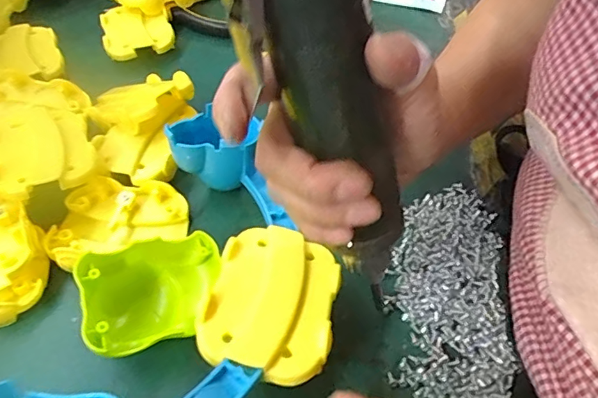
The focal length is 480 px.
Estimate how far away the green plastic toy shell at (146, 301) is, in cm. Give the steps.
Edges: (79, 300), (220, 268)
Physical size ≈ 8.1 cm
Apparent size = √((220 - 79)² + (300 - 268)²) = 145 px
Distance from the camera = focal length × physical size / apparent size = 480 × 8.1 / 145 = 26.8 cm
